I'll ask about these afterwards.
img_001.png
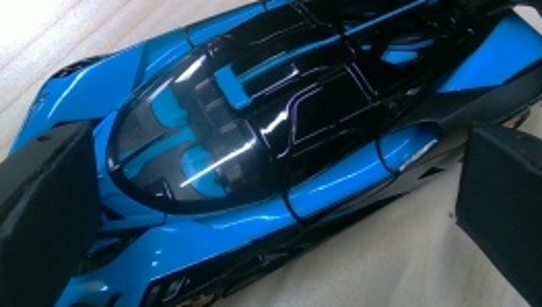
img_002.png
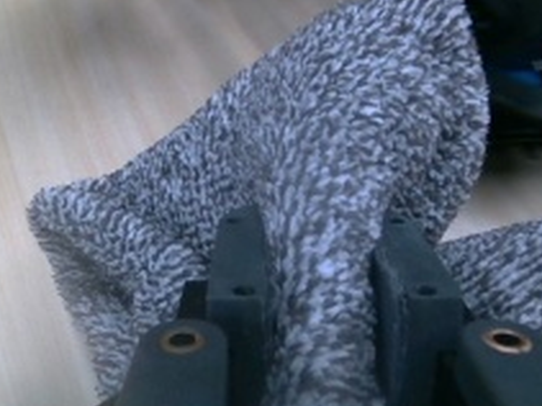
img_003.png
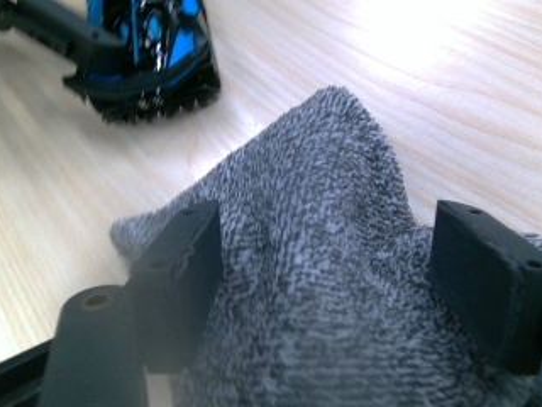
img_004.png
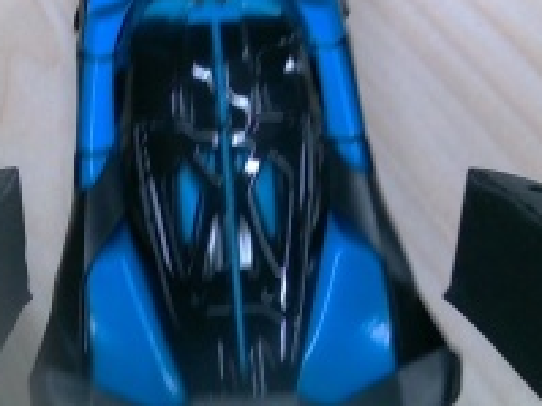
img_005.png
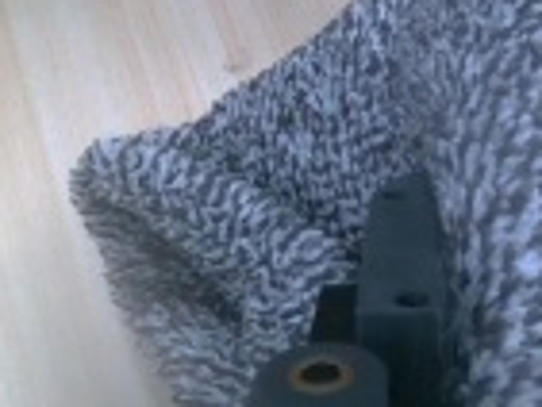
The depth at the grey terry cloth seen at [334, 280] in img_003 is 9.1 centimeters.
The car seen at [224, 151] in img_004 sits 11.1 centimeters from the camera.
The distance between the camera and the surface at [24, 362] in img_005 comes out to 16.1 centimeters.
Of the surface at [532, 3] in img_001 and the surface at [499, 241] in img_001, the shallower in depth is the surface at [499, 241] in img_001.
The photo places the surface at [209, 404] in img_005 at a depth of 10.1 centimeters.
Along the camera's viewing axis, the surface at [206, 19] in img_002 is 20.6 centimeters out.
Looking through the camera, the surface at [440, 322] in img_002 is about 7.0 centimeters away.
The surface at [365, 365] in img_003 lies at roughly 8.2 centimeters from the camera.
